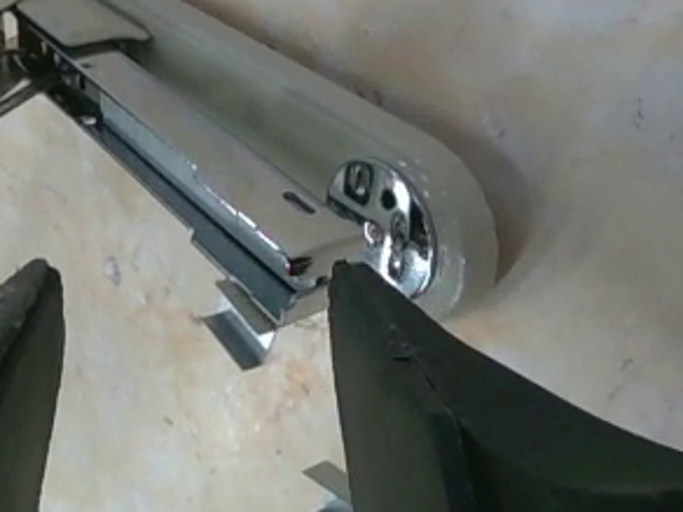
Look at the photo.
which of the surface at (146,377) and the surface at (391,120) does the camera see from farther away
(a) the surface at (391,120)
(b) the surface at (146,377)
b
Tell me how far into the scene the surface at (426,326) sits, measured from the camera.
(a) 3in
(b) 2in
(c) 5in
c
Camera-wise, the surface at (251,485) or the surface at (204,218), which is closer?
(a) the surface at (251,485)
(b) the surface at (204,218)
b
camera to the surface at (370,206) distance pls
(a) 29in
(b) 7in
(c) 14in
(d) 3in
b
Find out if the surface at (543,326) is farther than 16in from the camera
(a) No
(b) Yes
a
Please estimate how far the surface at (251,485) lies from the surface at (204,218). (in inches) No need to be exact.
4in
